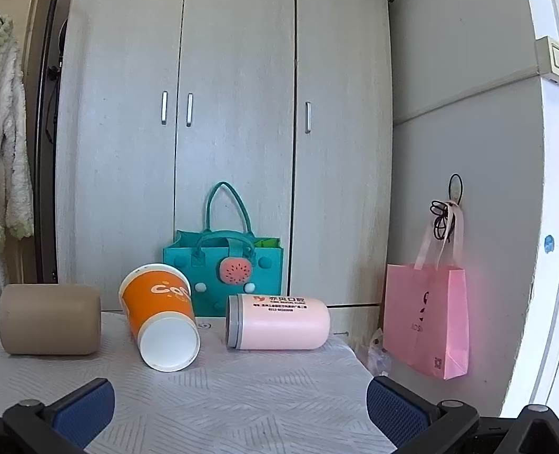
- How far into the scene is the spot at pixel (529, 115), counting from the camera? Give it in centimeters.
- About 69 centimeters from the camera.
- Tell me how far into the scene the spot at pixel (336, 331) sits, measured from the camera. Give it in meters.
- About 1.28 meters.
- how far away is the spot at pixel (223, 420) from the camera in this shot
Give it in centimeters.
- I'd say 27 centimeters.
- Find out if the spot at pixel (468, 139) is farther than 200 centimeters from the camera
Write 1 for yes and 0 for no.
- 0
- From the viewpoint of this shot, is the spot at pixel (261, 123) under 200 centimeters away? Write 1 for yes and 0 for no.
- 1
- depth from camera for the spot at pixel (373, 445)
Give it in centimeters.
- It's 25 centimeters away.
